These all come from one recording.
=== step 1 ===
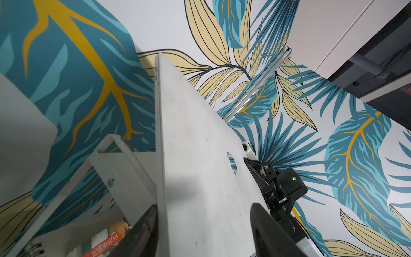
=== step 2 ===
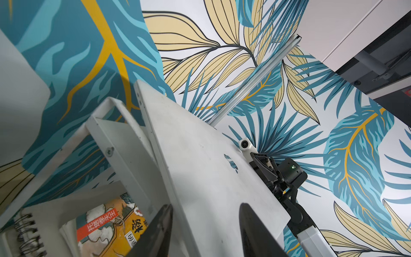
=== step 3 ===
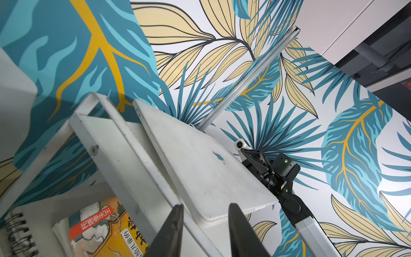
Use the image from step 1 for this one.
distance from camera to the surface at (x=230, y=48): 37.2cm
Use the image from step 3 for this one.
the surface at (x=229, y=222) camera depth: 8.7cm
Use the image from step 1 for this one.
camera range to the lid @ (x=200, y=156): 15.3cm
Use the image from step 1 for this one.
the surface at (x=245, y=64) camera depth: 50.8cm
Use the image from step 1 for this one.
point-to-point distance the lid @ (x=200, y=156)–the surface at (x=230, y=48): 31.9cm
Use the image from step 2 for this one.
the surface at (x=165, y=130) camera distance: 14.3cm
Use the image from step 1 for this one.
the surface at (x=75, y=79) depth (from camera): 16.6cm
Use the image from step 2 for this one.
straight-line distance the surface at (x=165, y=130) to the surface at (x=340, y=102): 75.1cm
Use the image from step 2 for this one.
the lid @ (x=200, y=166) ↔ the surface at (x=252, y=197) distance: 10.1cm
